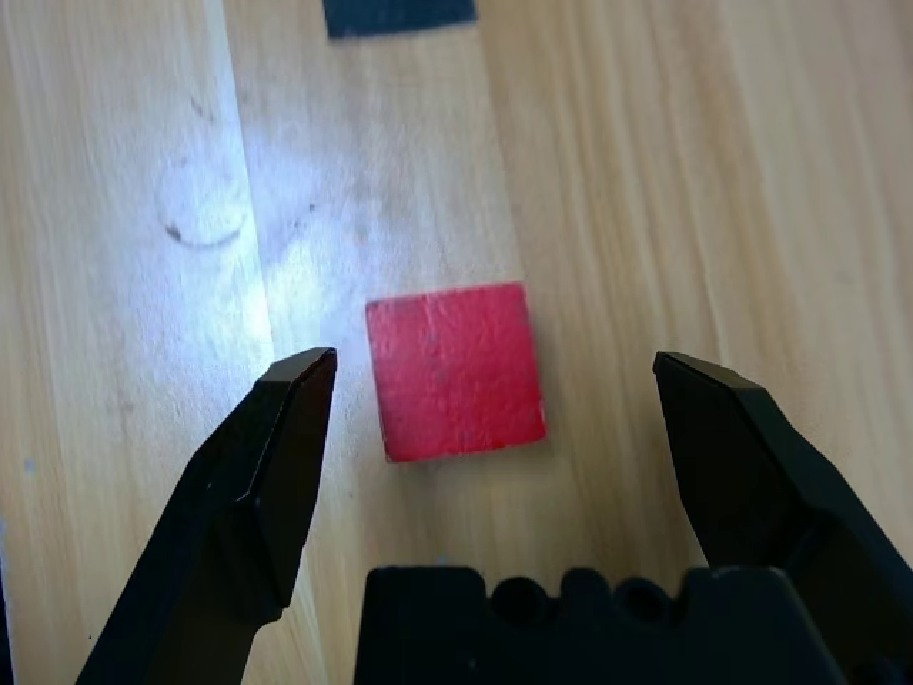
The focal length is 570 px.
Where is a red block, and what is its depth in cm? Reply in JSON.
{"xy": [455, 371], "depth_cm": 13.7}
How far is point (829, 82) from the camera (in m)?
0.183
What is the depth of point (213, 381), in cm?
17.1
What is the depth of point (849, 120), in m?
0.182
